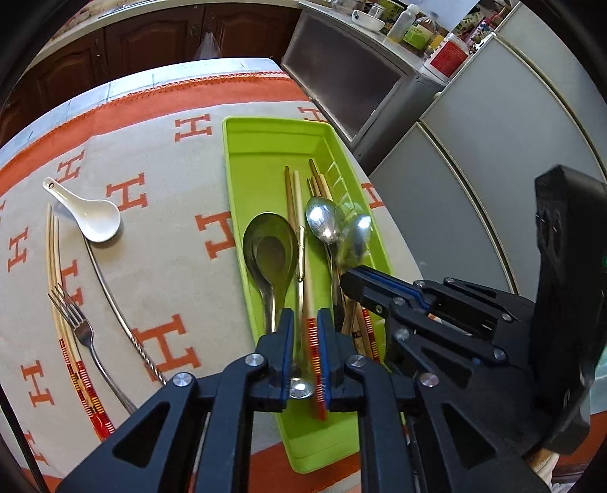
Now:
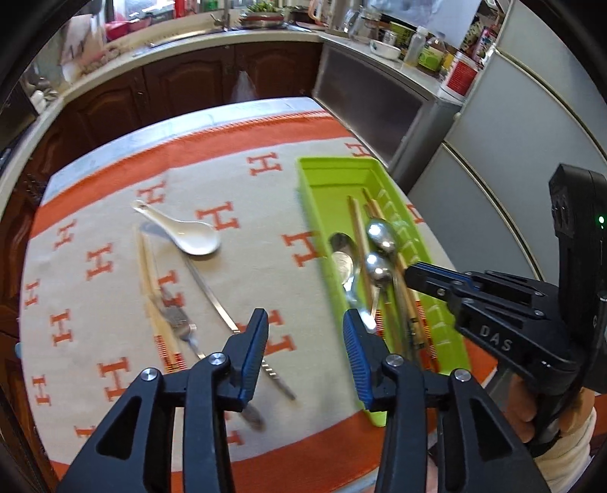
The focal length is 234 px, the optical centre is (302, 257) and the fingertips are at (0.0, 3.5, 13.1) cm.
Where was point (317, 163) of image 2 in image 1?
[250, 125]
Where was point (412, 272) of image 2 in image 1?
[348, 278]
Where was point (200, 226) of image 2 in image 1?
[105, 205]
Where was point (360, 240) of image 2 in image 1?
[295, 225]
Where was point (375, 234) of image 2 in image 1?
[315, 219]
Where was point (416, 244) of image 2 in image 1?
[369, 235]
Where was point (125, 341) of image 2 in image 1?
[39, 342]
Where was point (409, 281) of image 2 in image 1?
[345, 288]
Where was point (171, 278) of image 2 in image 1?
[73, 270]
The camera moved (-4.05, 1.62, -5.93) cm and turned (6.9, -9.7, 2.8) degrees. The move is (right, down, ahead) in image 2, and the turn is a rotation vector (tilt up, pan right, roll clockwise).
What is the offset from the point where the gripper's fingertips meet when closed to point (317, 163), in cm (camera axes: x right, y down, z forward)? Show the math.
In image 1: (250, 125)
Lens distortion: too large to triangulate
Depth ≈ 28.2 cm
Right of the camera ≈ 1.9 cm
Down from the camera ≈ -12.0 cm
Offset = (right, down, depth) − fingertips = (1.9, -12.0, 28.2) − (0.0, 3.5, 13.1) = (1.9, -15.5, 15.1) cm
Is that point where the fingertips would close? no
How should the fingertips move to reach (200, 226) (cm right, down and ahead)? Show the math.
In image 1: (105, 205)
Lens distortion: too large to triangulate
Depth ≈ 25.0 cm
Right of the camera ≈ -11.7 cm
Down from the camera ≈ -3.6 cm
Offset = (right, down, depth) − fingertips = (-11.7, -3.6, 25.0) − (0.0, 3.5, 13.1) = (-11.7, -7.1, 11.9) cm
Is that point where the fingertips would close? no
